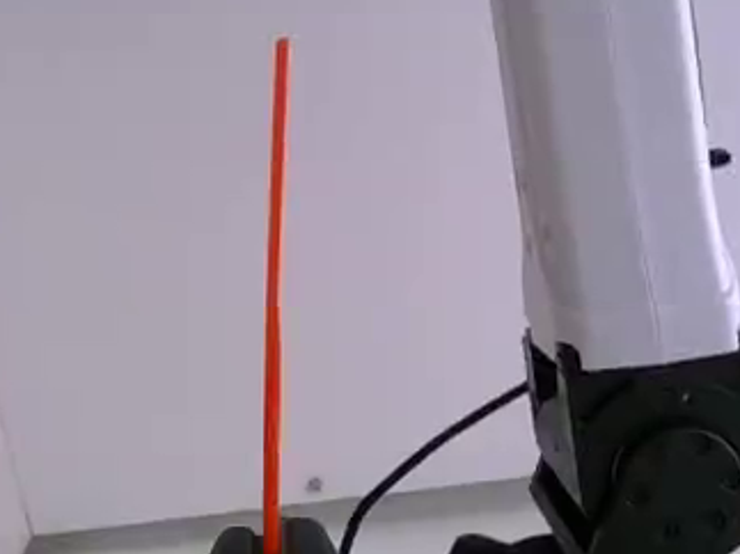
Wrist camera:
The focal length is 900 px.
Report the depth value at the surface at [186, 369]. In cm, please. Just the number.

87.3

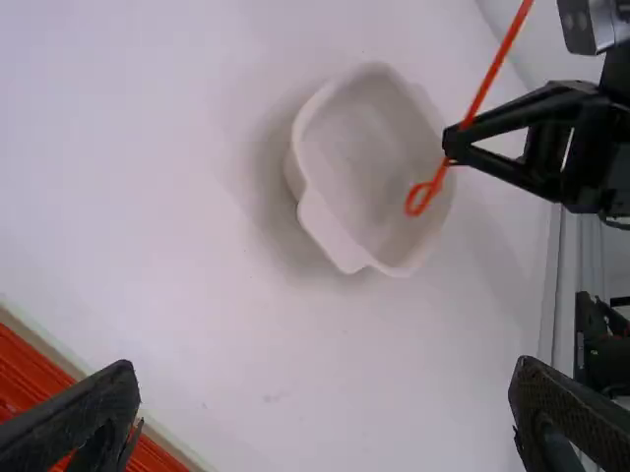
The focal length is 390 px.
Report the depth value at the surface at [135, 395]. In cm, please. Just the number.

9.3

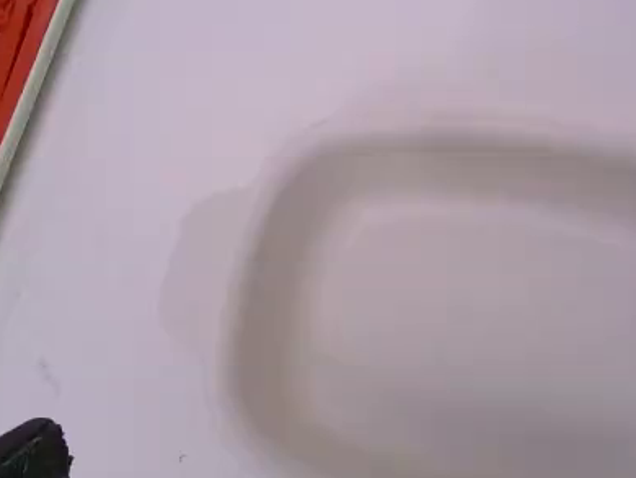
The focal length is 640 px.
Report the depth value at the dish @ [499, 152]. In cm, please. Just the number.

24.5

